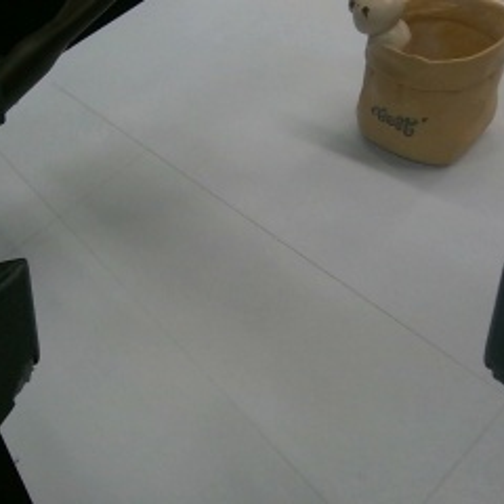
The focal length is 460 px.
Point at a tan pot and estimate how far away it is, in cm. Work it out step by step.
Location: (427, 103)
Edge pixels: (367, 57), (495, 92)
Size in the image = sqrt((495 - 367)**2 + (92 - 57)**2) = 133 px
Physical size ~ 7.5 cm
Depth = focal length * physical size / size in the image = 460 * 7.5 / 133 = 25.9 cm
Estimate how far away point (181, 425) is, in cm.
23.9
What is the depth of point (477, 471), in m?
0.19
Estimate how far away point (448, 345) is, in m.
0.23
